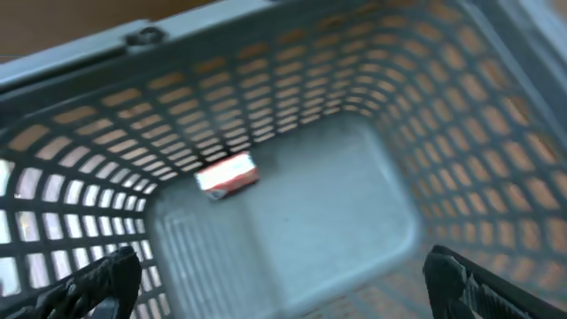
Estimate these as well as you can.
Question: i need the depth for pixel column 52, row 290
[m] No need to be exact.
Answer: 0.07 m.

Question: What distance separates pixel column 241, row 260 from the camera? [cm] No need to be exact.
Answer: 40 cm.

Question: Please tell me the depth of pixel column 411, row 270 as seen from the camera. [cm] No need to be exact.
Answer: 37 cm.

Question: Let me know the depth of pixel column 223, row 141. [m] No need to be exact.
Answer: 0.36 m.

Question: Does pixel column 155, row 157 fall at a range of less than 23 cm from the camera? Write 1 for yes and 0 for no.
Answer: 0

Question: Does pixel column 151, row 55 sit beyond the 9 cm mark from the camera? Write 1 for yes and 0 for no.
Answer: 1

